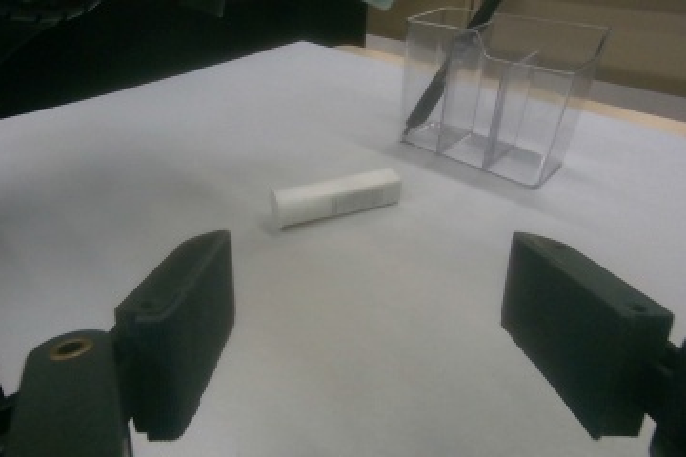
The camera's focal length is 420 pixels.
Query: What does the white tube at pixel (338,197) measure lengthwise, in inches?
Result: 4 inches.
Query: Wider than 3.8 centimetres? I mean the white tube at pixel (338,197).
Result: No.
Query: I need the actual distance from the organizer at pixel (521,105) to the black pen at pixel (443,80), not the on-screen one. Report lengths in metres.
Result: 0.06 metres.
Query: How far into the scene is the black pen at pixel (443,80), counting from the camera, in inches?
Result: 12 inches.
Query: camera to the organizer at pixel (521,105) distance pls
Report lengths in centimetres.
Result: 28 centimetres.
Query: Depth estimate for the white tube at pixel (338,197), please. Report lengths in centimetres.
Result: 27 centimetres.
